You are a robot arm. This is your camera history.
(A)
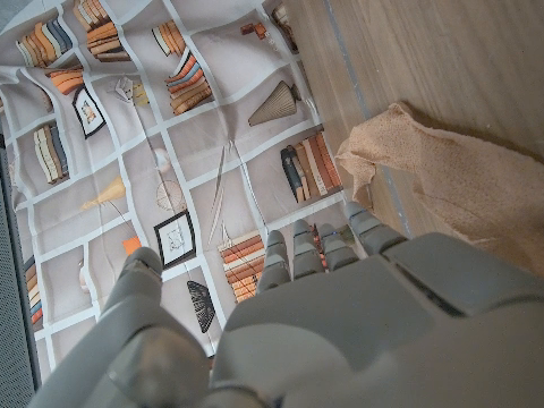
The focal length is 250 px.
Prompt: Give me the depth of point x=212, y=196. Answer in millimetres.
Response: about 609 millimeters

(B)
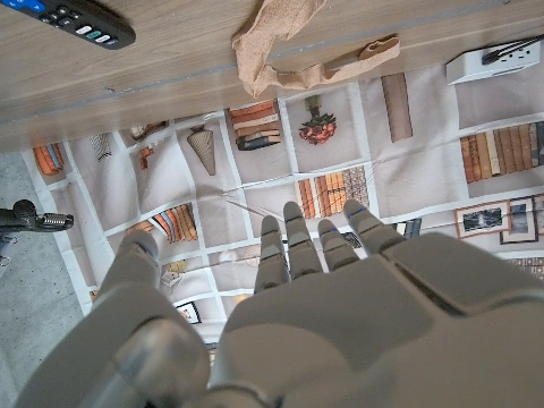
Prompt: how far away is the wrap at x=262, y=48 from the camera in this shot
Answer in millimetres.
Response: about 343 millimeters

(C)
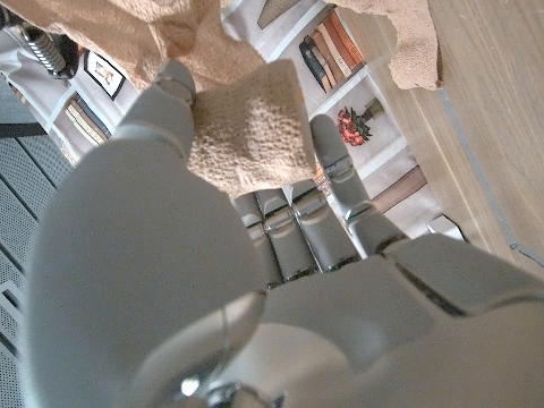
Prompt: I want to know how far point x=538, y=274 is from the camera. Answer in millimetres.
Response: about 389 millimeters

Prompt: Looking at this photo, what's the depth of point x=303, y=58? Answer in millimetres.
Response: about 611 millimeters

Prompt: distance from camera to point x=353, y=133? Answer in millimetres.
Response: about 645 millimeters

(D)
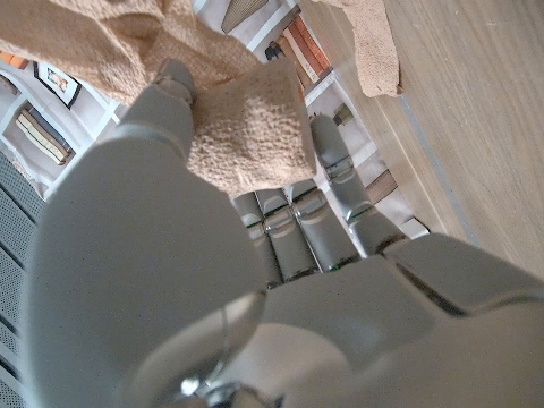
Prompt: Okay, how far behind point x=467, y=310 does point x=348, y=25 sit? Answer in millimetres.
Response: about 332 millimeters

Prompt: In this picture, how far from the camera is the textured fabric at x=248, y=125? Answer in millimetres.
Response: about 110 millimeters

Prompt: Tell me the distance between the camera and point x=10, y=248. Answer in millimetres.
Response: about 1155 millimeters

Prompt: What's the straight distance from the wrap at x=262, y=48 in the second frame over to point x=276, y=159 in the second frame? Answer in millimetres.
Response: about 364 millimeters

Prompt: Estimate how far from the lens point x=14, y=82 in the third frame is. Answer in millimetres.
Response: about 757 millimeters

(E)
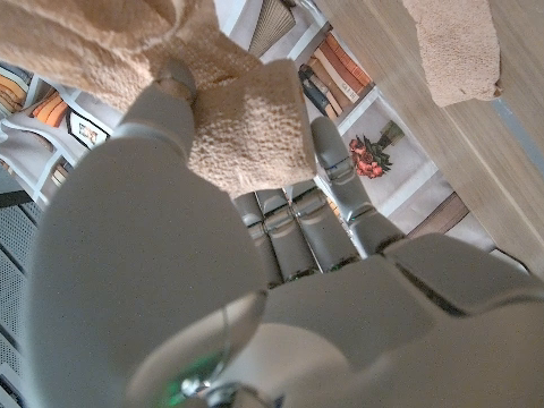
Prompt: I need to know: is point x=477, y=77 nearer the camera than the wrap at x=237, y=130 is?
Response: no

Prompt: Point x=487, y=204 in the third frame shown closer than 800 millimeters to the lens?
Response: yes

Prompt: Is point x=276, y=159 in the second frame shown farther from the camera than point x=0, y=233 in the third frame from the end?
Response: no

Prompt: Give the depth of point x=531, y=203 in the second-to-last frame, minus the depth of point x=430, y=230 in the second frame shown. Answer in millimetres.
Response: -418 millimeters

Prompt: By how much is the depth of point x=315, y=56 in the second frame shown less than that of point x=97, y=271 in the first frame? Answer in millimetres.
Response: 177 millimeters

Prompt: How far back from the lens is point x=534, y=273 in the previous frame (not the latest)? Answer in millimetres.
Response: about 299 millimeters

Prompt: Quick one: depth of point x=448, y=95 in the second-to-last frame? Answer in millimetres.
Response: about 260 millimeters

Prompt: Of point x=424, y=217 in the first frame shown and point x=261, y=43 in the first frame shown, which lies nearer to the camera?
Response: point x=424, y=217 in the first frame shown

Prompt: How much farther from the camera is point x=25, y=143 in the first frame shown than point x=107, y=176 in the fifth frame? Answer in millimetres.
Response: 649 millimeters

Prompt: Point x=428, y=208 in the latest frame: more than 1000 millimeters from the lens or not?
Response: no

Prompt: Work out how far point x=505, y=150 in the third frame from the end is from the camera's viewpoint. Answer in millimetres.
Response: about 304 millimeters

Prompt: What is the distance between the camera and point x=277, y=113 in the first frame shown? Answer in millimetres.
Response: about 597 millimeters

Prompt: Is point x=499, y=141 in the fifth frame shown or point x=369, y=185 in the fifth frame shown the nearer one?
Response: point x=499, y=141 in the fifth frame shown

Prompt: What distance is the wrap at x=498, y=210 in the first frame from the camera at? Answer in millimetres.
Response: about 143 millimeters

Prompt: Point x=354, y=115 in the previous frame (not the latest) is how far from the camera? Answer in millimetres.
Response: about 616 millimeters

